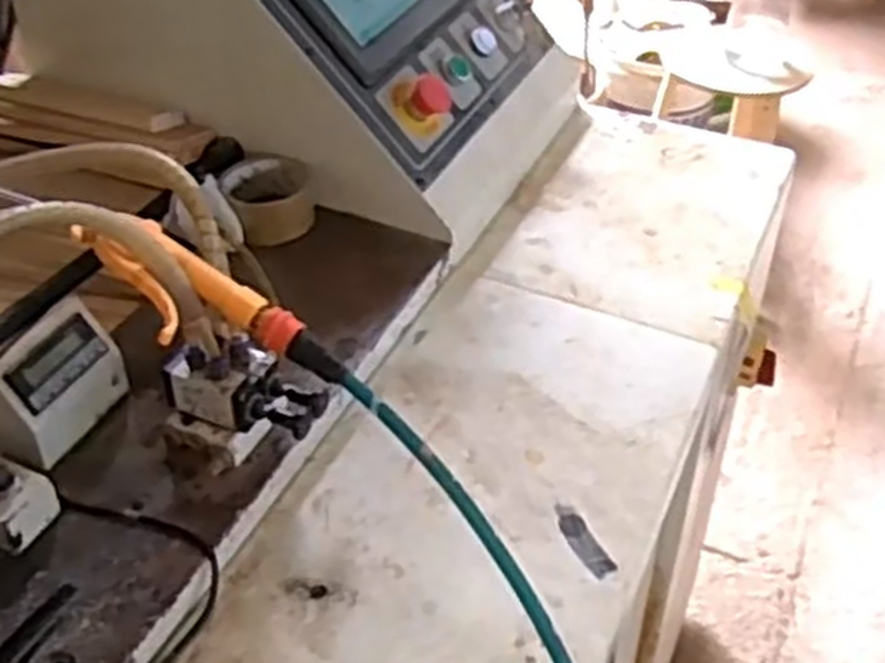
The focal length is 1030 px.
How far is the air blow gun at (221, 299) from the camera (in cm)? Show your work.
Edge pixels: (74, 226), (347, 373)
Real size ≈ 19.7 cm
Size in pixels = √((347 - 74)² + (373 - 226)²) = 310 px
Depth = focal length × real size / size in pixels = 1030 × 19.7 / 310 = 65.5 cm
